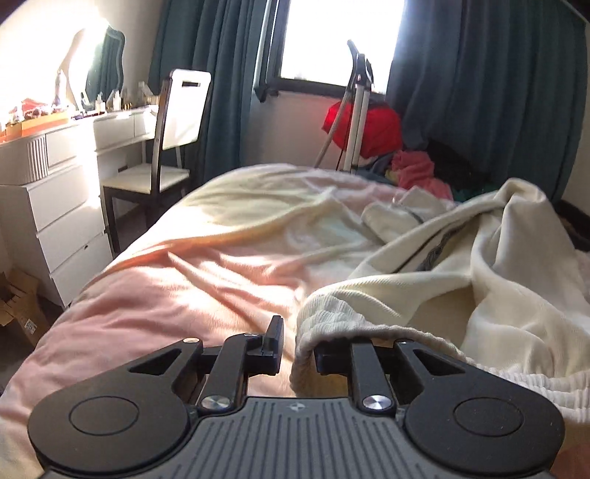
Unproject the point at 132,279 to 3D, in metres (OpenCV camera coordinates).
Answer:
(-0.171, 0.024, 0.247)

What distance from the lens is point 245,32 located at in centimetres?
120.1

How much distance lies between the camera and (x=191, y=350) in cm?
8.5

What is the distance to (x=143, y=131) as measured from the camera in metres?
1.06

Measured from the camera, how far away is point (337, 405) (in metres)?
0.06

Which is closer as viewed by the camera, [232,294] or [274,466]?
[274,466]

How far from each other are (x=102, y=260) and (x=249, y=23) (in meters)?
1.52

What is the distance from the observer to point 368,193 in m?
0.53

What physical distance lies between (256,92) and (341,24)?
71.1cm

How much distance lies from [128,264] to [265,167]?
0.36 meters

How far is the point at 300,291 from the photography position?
26.8 cm

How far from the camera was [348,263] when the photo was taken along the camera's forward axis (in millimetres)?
345

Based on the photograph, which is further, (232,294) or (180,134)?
(180,134)

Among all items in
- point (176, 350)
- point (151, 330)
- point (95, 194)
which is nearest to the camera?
point (176, 350)

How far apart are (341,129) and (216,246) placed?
1.12 meters

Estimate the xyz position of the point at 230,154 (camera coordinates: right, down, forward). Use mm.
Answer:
(-419, -632, 1583)

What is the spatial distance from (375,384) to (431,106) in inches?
67.37

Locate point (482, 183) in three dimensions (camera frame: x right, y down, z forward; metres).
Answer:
(0.931, -0.372, 1.135)

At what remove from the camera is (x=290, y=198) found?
0.44 m

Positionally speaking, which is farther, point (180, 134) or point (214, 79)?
point (214, 79)

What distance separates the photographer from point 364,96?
1.05 m

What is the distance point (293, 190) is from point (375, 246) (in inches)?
6.97

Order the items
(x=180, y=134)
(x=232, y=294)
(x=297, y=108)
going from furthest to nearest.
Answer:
(x=297, y=108) > (x=180, y=134) > (x=232, y=294)
